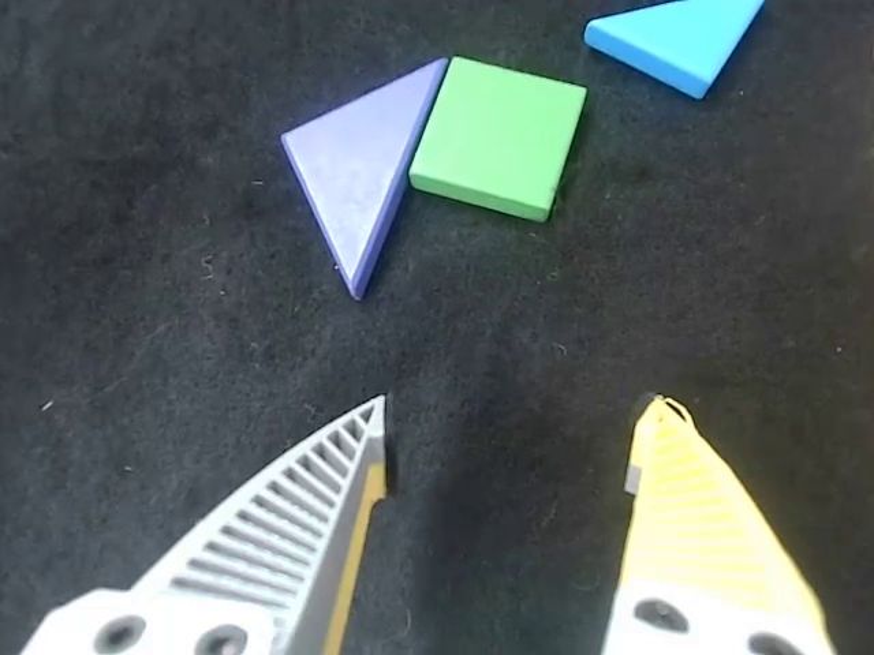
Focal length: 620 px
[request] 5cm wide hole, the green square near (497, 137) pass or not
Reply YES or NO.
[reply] YES
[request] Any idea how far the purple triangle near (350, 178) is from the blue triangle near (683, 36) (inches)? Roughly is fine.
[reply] 4in
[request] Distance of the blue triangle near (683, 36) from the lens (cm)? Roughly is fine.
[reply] 16cm
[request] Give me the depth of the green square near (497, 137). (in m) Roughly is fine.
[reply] 0.16m
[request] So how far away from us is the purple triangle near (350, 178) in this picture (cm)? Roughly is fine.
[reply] 16cm
